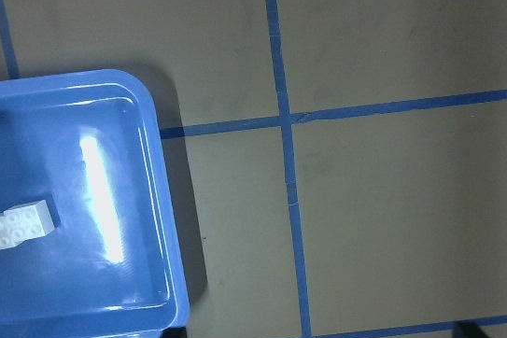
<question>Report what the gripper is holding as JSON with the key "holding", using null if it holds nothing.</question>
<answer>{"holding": null}</answer>
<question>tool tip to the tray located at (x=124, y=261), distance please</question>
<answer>0.334 m.</answer>
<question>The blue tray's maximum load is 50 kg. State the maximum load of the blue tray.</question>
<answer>50 kg</answer>
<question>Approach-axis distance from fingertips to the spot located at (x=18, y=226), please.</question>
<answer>0.250 m.</answer>
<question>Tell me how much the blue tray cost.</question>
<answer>Can't tell from the photo.</answer>
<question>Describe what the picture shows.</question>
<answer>A shiny blue tray with something white and boxy inside sits at the left of a grey-brown surface marked with crossing blue lines.</answer>
